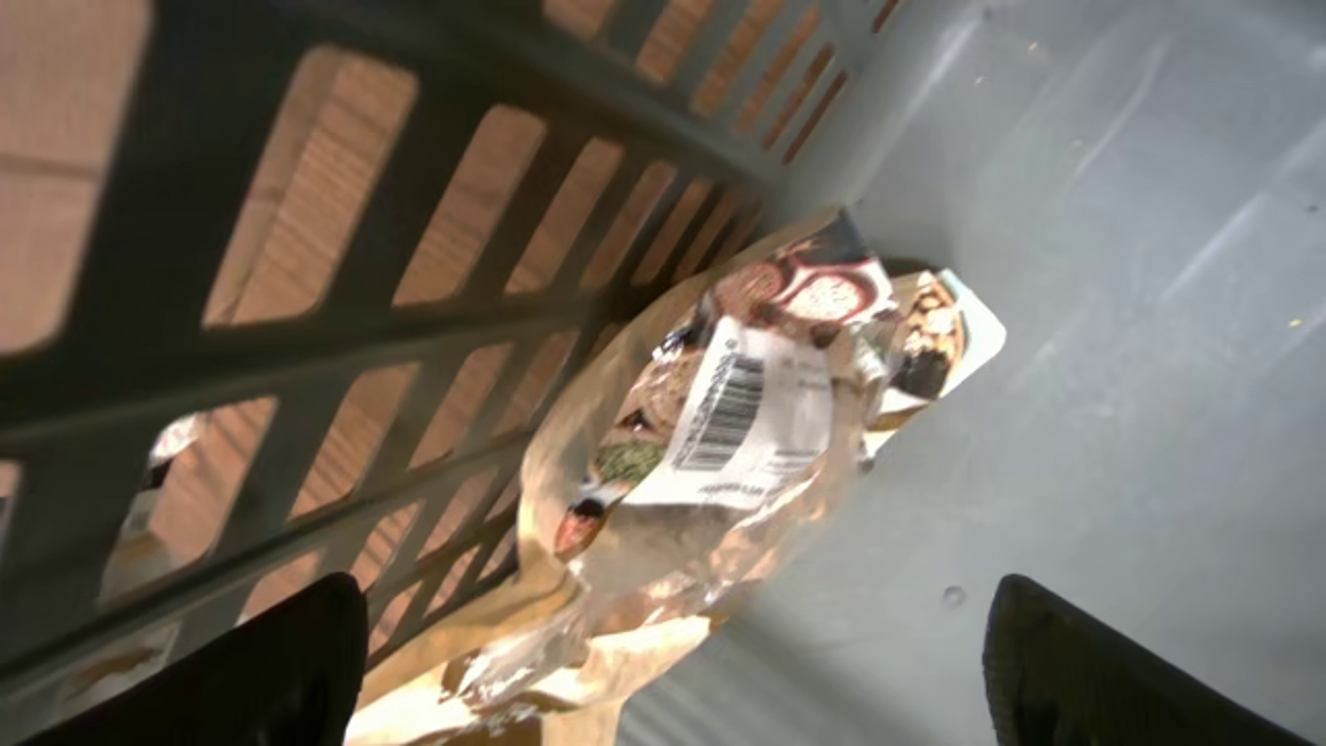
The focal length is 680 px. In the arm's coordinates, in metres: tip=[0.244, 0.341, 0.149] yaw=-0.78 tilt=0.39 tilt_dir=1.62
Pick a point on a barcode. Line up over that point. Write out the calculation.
Barcode: at (734, 411)
Spot straight below the gripper: (728, 493)
Gap right in the image ≈ 0.003 m
Gap up in the image ≈ 0.021 m
Image right, in the arm's axes = (cos(yaw), sin(yaw)) = (cos(-0.78), sin(-0.78)) = (0.711, -0.703)
Image up, in the arm's axes = (-sin(yaw), cos(yaw)) = (0.703, 0.711)
Move = gap right × image right + gap up × image up = 0.003 × (0.711, -0.703) + 0.021 × (0.703, 0.711) = (0.017, 0.013) m
Target = tip + move = (0.244, 0.341) + (0.017, 0.013) = (0.261, 0.354) m
Length of the move = √(0.017² + 0.013²) = 0.021 m
Lined up before the move (within 0.02 m)? 0.021 ≥ 0.02, so no
